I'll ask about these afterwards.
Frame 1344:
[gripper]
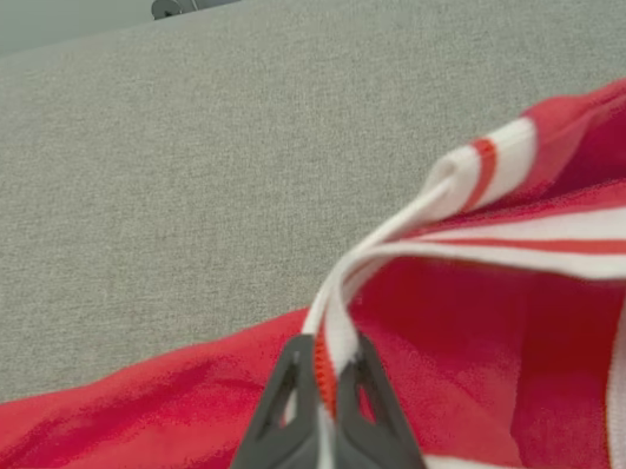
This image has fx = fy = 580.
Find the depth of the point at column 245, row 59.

The camera is 12.9 inches from the point at column 245, row 59.

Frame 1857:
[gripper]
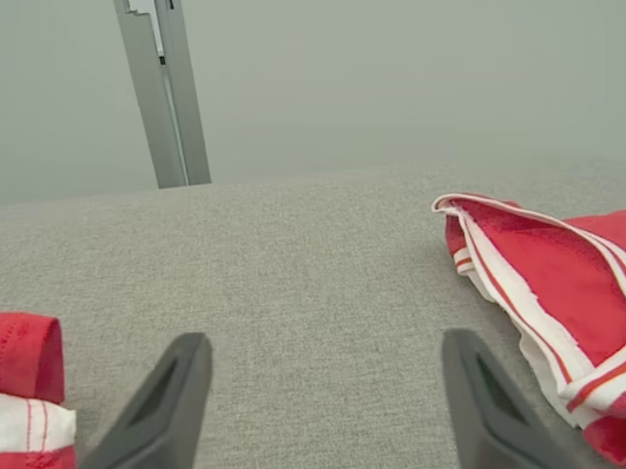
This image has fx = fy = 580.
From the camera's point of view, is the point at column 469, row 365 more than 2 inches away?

yes

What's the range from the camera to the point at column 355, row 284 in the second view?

The depth is 12.9 inches.

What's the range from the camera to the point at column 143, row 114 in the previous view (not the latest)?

Estimated at 12.4 inches.

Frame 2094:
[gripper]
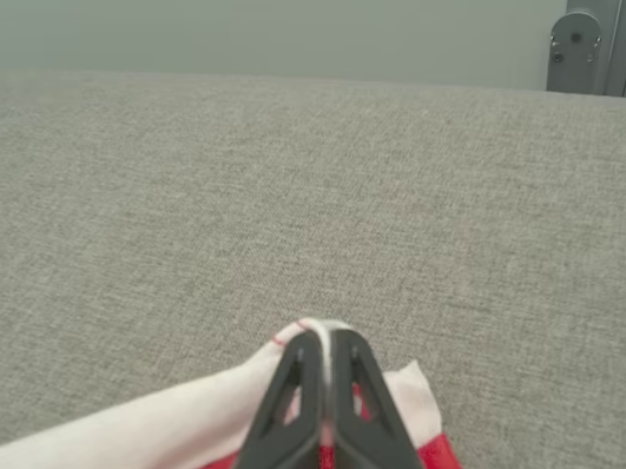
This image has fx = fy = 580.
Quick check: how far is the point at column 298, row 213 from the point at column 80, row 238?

Estimated: 2.8 inches.

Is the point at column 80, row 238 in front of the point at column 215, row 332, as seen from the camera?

no

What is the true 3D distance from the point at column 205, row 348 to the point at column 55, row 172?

Best guess: 4.2 inches.

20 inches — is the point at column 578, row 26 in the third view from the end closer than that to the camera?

yes

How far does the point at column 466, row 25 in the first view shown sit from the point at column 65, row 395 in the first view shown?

Just about 10.2 inches.

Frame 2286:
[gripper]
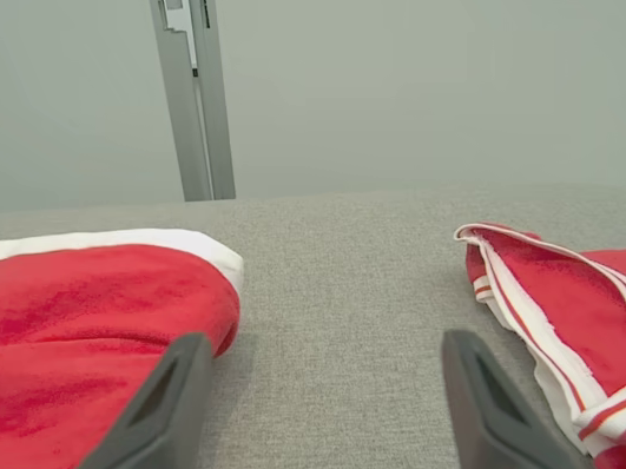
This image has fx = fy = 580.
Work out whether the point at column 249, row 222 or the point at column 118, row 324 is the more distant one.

Looks like the point at column 249, row 222.

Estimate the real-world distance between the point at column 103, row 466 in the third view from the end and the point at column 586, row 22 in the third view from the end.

30.0 inches or so.

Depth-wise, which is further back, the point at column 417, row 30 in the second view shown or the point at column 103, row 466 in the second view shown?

The point at column 417, row 30 in the second view shown sits farther back.

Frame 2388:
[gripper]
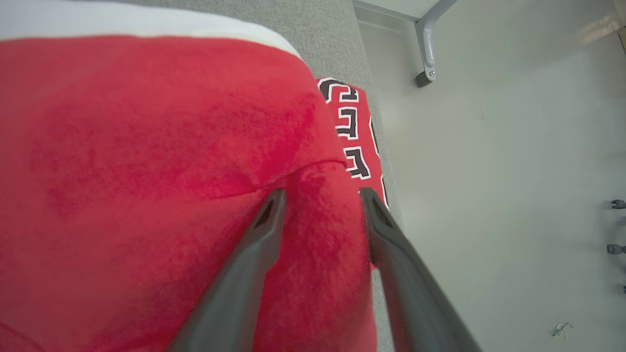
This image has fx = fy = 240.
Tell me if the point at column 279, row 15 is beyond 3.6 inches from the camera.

yes

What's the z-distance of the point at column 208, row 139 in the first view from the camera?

It's roughly 11.5 inches from the lens.

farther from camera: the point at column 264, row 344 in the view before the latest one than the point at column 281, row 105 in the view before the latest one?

no

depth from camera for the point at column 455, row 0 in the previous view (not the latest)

It's about 26.3 inches away.

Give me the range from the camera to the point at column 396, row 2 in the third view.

Close to 19.4 inches.

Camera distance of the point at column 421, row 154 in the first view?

10.2 inches or so.

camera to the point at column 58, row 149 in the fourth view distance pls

Depth: 28.3 inches.

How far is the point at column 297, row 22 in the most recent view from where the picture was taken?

The camera is 8.7 inches from the point at column 297, row 22 in the most recent view.

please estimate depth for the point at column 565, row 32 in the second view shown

Its depth is about 27.6 inches.

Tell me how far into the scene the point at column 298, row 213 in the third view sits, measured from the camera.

Maybe 6.6 inches.

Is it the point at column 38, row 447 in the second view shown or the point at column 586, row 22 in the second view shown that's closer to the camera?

The point at column 38, row 447 in the second view shown is in front.

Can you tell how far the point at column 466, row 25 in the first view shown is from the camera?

Roughly 12.3 inches.

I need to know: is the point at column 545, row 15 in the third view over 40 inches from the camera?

no

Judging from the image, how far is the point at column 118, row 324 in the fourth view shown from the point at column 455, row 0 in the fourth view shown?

Approximately 23.0 inches.

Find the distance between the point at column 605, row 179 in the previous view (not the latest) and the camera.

It's roughly 29.8 inches from the lens.

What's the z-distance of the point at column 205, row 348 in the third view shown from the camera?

The depth is 5.6 inches.

